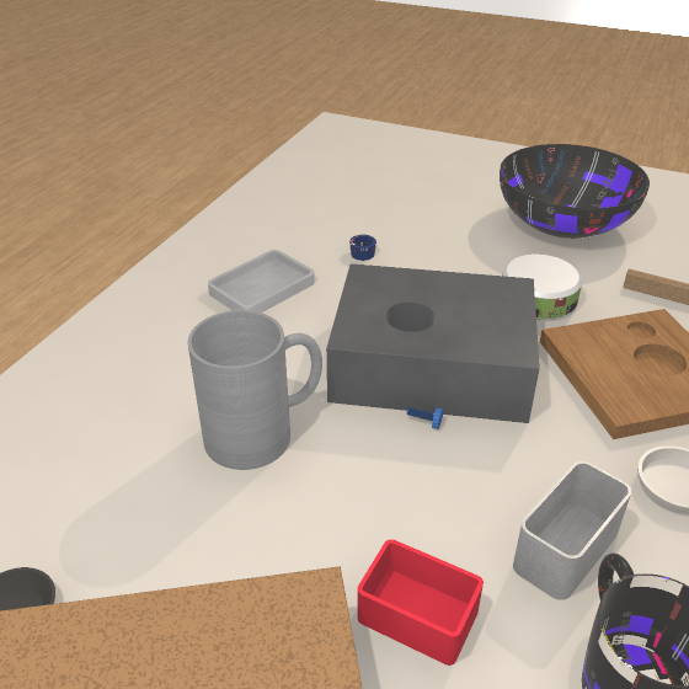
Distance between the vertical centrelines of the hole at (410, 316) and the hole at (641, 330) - 0.24 metres
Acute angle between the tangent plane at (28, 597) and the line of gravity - 89 degrees
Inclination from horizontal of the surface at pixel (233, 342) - 90 degrees
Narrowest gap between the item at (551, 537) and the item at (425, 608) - 0.04 metres
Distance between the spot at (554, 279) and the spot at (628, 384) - 0.16 metres
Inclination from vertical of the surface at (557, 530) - 90 degrees
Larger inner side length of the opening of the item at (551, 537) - 0.09 metres
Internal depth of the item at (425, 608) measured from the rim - 0.03 metres
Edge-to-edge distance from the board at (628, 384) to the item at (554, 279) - 0.03 metres
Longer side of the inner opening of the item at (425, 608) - 0.07 metres
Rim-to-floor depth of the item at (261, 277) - 0.01 metres
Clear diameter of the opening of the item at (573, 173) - 0.17 metres
